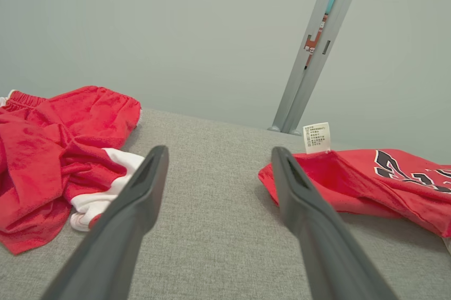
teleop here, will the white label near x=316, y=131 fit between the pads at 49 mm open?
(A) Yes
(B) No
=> A
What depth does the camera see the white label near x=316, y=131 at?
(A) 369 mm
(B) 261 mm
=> B
